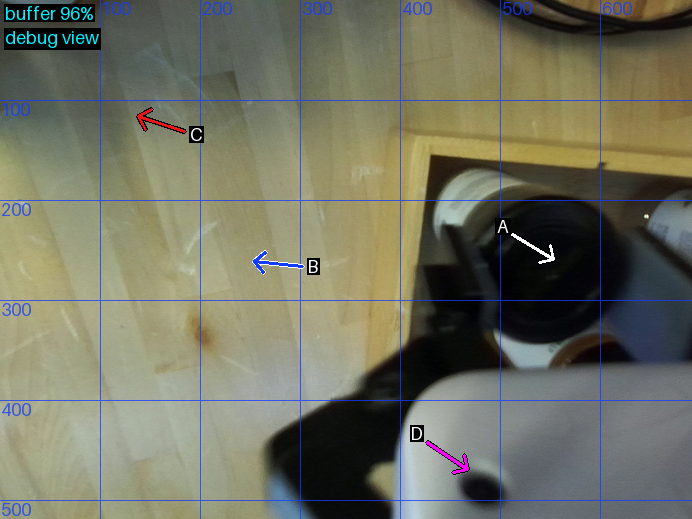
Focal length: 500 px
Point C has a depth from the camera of 10.0 inches.
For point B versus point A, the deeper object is point B.
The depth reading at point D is 3.0 inches.
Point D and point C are 9.5 inches apart.
